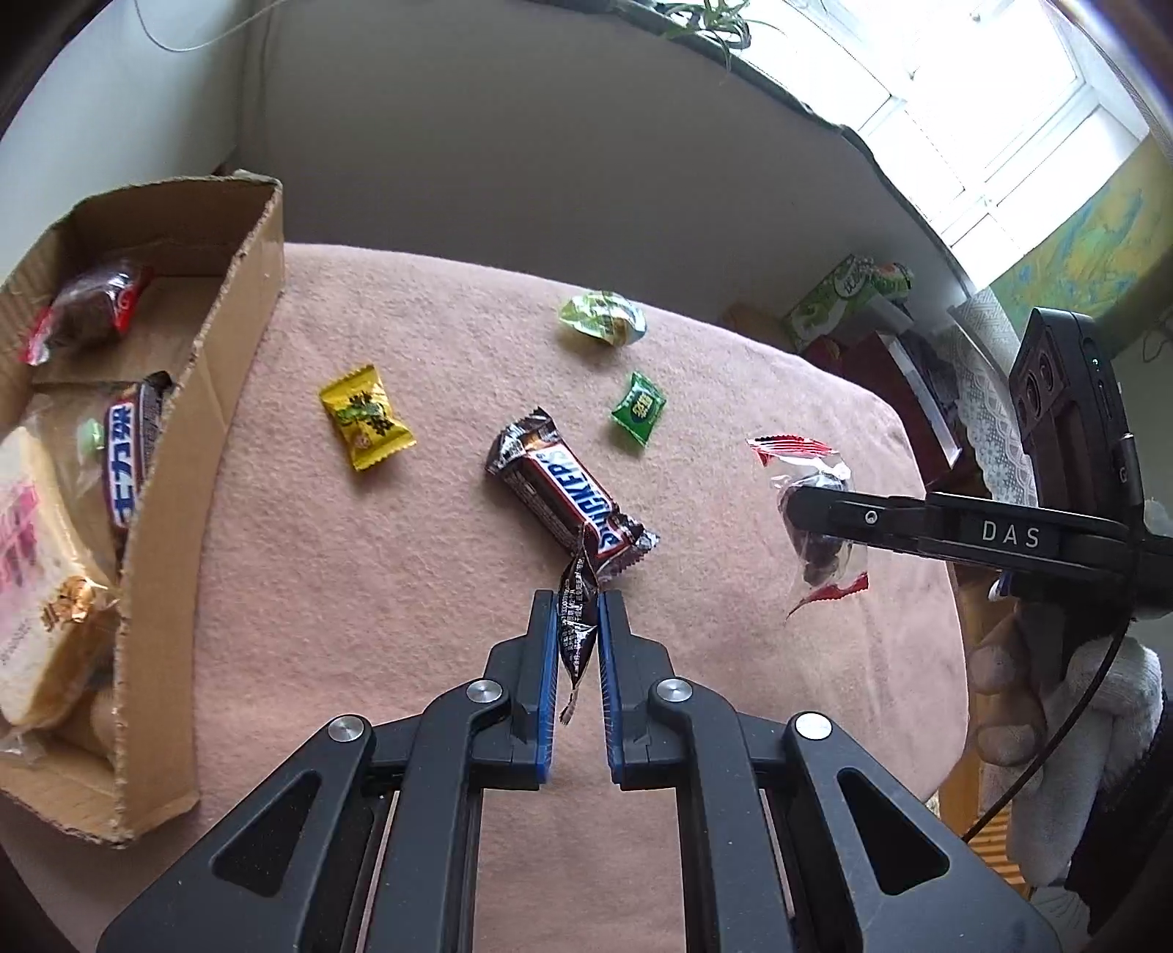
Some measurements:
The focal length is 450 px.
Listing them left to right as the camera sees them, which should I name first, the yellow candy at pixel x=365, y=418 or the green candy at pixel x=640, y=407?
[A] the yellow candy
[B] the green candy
A
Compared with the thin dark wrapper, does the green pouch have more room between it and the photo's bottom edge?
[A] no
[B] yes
B
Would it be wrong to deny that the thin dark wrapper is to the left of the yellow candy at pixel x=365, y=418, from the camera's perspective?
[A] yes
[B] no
B
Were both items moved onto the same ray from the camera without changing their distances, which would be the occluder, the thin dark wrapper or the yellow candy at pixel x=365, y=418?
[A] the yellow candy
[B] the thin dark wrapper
B
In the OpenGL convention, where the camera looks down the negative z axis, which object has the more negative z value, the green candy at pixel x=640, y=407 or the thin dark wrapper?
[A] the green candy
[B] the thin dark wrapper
A
